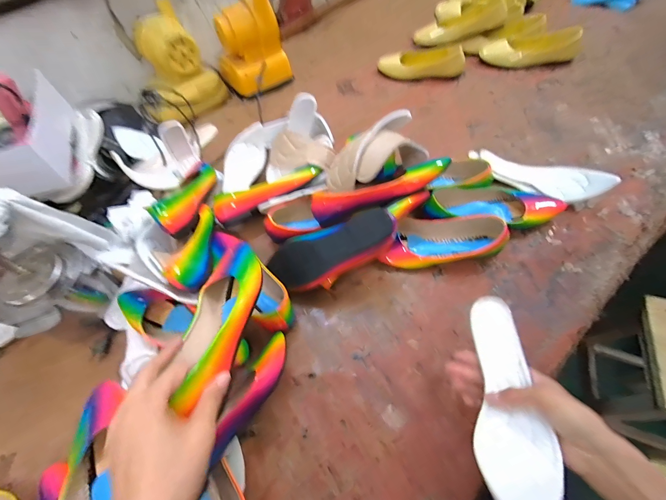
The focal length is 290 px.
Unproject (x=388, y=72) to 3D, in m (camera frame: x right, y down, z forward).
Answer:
(0.165, -0.527, 0.867)

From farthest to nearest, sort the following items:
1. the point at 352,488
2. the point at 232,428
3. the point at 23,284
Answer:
the point at 23,284 → the point at 352,488 → the point at 232,428

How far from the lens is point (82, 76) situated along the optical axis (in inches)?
30.68

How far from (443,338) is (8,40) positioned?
1.127 meters

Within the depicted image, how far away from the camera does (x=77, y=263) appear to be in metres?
0.457

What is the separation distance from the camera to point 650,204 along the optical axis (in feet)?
1.770

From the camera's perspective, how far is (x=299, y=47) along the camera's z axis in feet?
3.310

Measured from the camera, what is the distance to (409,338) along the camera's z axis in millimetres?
460

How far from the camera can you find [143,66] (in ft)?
2.726

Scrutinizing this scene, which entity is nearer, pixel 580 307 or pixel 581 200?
pixel 580 307

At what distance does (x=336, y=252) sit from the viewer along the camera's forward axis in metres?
0.463

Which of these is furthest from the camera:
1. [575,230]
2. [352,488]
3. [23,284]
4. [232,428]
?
[575,230]

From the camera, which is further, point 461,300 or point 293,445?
point 461,300

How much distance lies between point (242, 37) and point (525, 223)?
0.825 meters

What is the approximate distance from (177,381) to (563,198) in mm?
682

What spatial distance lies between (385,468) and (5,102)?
821 millimetres

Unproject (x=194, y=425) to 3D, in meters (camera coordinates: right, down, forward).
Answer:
(-0.108, 0.136, 0.227)

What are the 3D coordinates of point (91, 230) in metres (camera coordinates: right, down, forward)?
(-0.406, -0.033, 0.489)

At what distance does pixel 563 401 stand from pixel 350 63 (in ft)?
3.196

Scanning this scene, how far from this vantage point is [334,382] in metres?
0.432

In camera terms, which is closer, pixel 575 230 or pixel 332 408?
pixel 332 408

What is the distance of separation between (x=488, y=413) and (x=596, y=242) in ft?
1.290

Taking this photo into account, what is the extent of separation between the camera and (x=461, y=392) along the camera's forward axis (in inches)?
14.43
